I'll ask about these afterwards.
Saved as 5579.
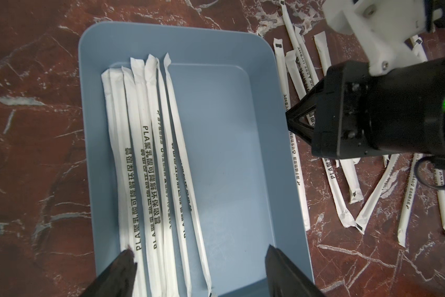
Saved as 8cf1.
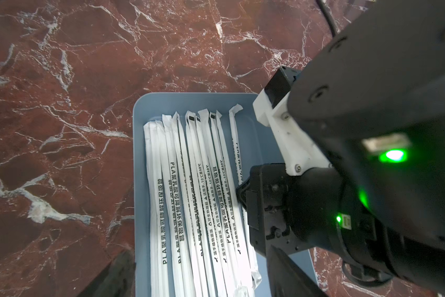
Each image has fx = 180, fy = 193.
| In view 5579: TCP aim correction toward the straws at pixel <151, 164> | 4.8 cm to the left and 0.4 cm up. |
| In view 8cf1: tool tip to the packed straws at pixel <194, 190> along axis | 12.0 cm. |
